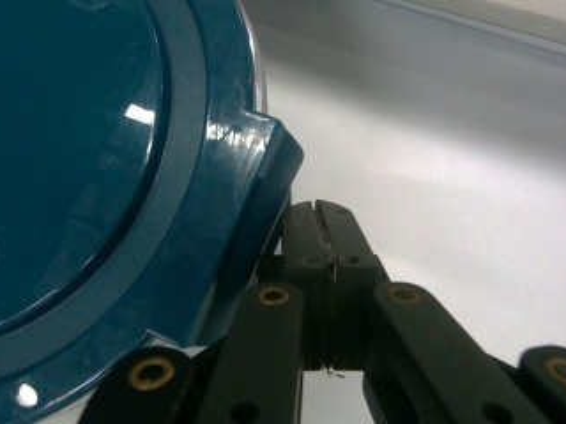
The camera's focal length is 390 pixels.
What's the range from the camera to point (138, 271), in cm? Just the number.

8.4

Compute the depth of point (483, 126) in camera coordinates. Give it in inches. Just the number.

5.6

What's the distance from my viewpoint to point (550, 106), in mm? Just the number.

140

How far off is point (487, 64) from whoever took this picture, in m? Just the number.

0.146

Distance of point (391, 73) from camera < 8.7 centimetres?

no

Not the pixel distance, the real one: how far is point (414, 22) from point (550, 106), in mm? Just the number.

60

